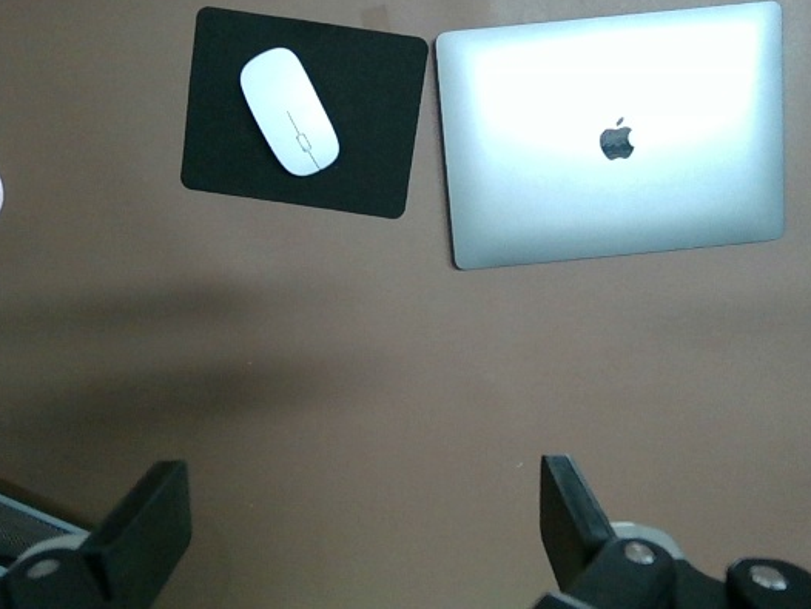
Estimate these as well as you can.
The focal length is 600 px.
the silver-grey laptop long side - 303mm
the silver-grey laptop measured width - 210mm
